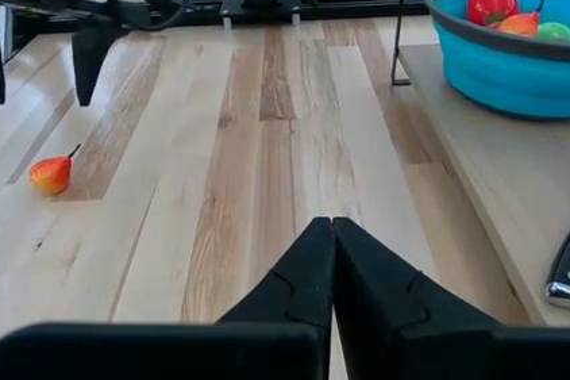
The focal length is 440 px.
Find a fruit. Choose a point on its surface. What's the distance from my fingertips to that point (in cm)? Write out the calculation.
Where the fingertips would meet: at (333, 235), depth ≈ 10.9 cm
Fruit: at (493, 3), depth ≈ 40.4 cm
Forward = object depth - fingertip depth = 40.4 - 10.9 = 29.5 cm
Right of the fingertips ≈ 17.7 cm
Down from the fingertips ≈ -16.4 cm
Total distance = sqrt(forward^2 + right^2 + down^2) = sqrt(29.5^2 + 17.7^2 + (-16.4)^2) = 38.1 cm
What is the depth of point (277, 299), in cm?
6.5
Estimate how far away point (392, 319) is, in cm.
6.1
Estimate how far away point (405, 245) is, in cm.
32.5
